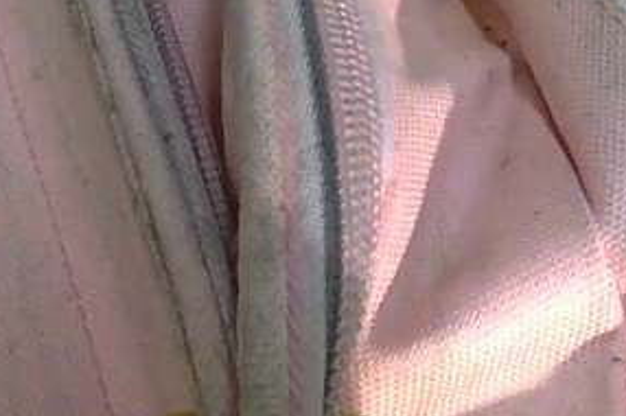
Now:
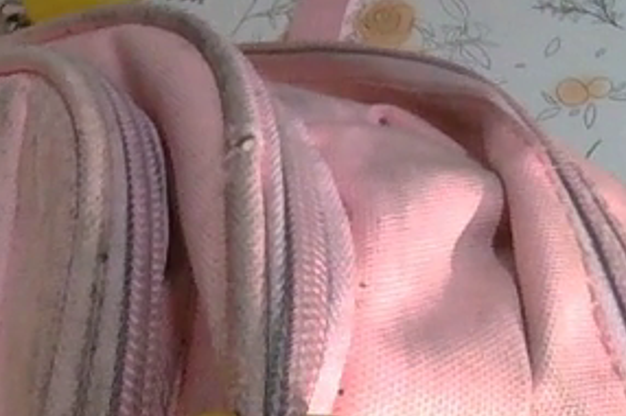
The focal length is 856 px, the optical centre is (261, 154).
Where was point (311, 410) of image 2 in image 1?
moved
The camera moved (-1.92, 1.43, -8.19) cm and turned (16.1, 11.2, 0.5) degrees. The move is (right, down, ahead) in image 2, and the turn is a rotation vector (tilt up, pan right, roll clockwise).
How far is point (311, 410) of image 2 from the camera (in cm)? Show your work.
Same point in image 1: it moved, so can't triangulate
Depth: about 8.7 cm
